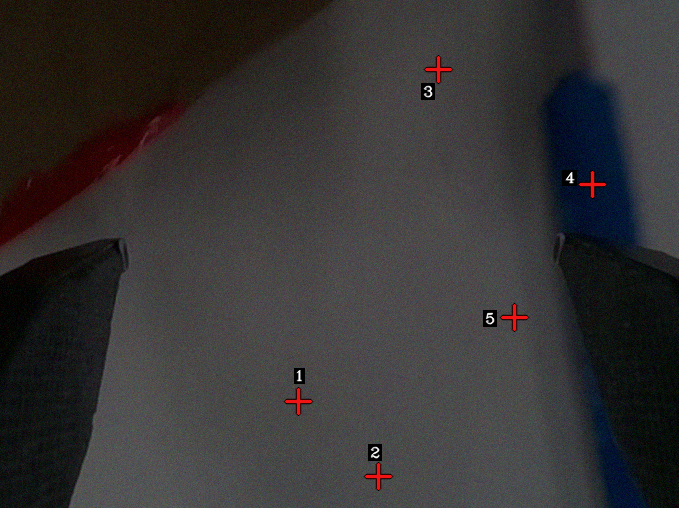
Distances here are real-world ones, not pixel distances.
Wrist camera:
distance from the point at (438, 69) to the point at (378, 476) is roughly 7.2 centimetres
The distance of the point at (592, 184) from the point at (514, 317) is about 2.8 centimetres.
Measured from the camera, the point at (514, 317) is 11.5 centimetres away.
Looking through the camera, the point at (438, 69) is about 11.1 centimetres away.
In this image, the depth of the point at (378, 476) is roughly 11.2 centimetres.
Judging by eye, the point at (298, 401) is 11.0 centimetres from the camera.
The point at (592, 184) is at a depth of 11.6 centimetres.
